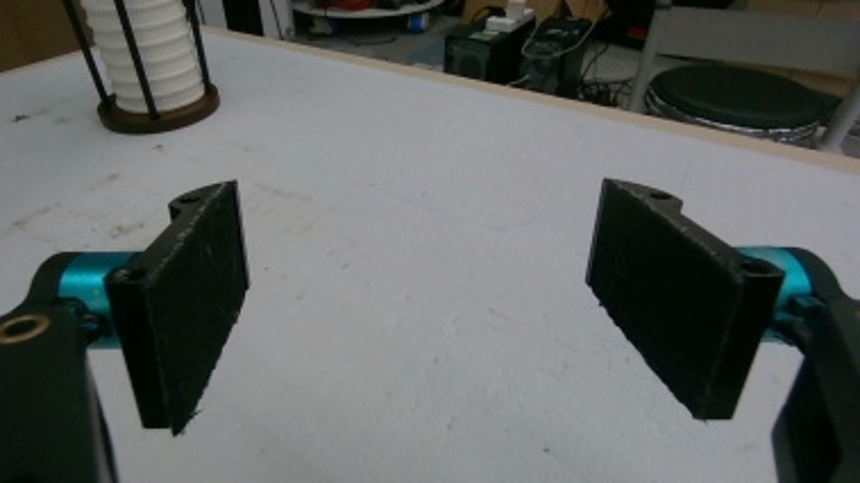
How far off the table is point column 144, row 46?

0.067 meters.

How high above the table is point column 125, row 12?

0.095 meters.

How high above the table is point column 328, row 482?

0.000 meters.

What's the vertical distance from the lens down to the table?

0.183 meters.

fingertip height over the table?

0.109 meters.

